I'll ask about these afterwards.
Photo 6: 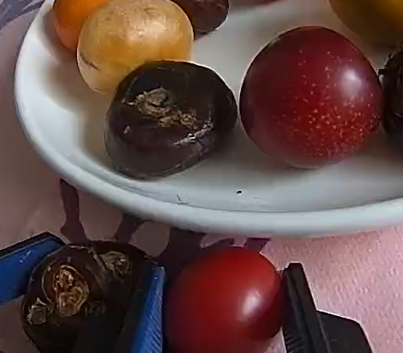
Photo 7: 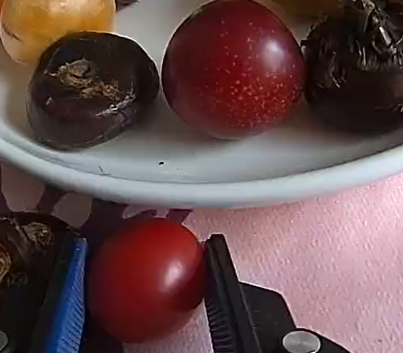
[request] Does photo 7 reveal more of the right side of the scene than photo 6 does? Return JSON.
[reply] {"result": "yes"}
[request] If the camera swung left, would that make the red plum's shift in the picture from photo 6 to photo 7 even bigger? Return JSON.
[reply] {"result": "no"}
